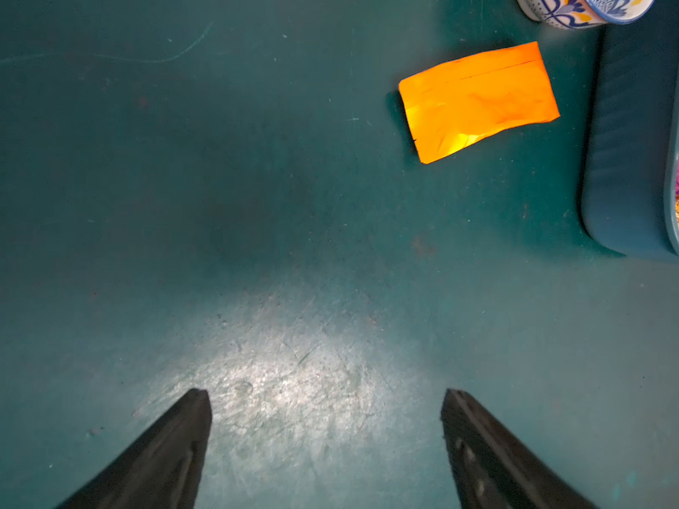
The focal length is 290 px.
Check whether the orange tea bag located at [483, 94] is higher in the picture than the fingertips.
Yes.
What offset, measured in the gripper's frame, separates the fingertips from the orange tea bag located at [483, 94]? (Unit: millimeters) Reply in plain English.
107 mm to the right, 89 mm up and 160 mm forward from the fingertips.
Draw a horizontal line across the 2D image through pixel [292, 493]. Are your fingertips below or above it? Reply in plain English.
In the 2D image, the fingertips are above pixel [292, 493].
